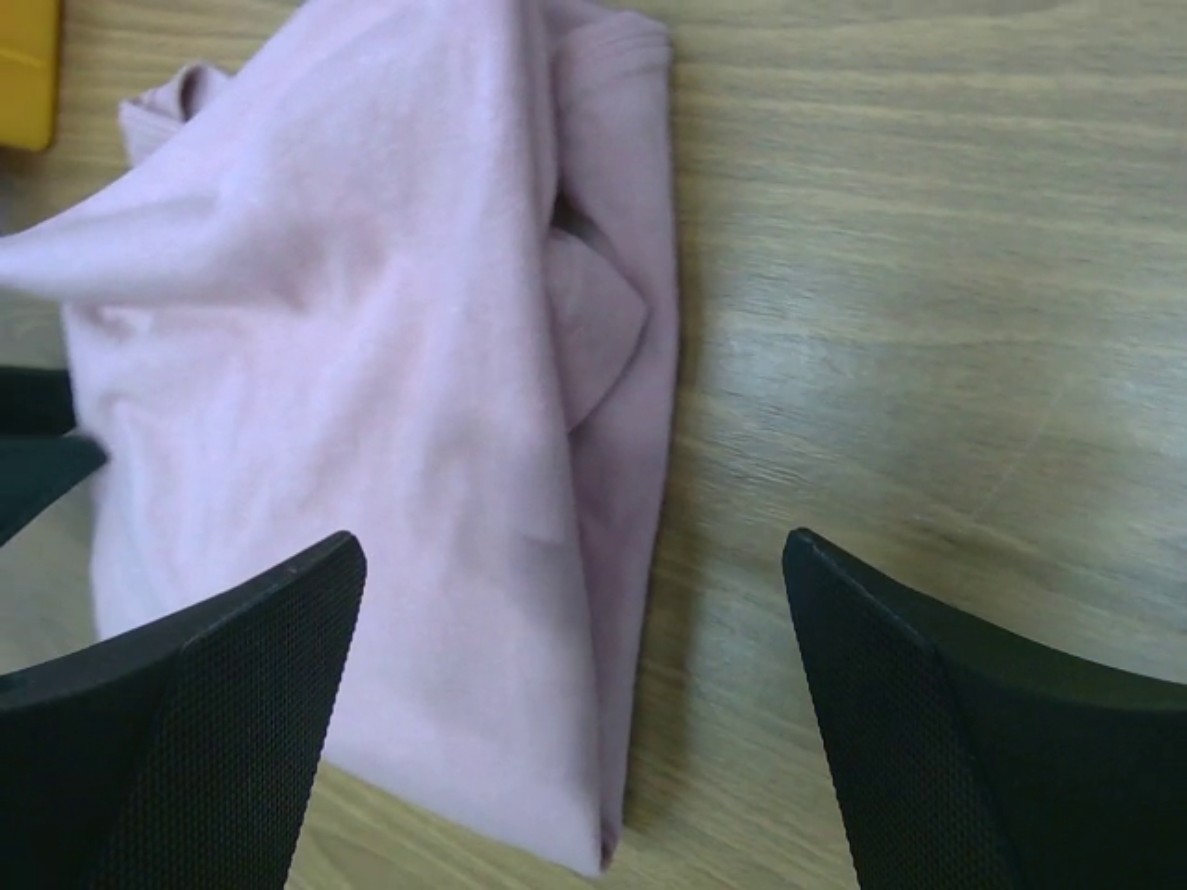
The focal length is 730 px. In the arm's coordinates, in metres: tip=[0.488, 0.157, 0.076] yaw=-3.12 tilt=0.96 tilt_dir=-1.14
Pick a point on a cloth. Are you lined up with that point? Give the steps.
Cloth: at (340, 314)
Spot straight below the gripper: (681, 516)
Error right in the picture ≈ -0.088 m
Error up in the picture ≈ 0.058 m
Picture right, in the arm's axes = (cos(yaw), sin(yaw)) = (cos(-3.12), sin(-3.12)) = (-1.000, -0.022)
Picture up, in the arm's axes = (-sin(yaw), cos(yaw)) = (0.022, -1.000)
Move = error right × picture right + error up × picture up = -0.088 × (-1.000, -0.022) + 0.058 × (0.022, -1.000) = (0.089, -0.056) m
New position = tip + move = (0.488, 0.157) + (0.089, -0.056) = (0.577, 0.101) m
Distance to move = √(0.089² + (-0.056)²) = 0.105 m
Lined up (within 0.02 m)? 0.105 ≥ 0.02, so no
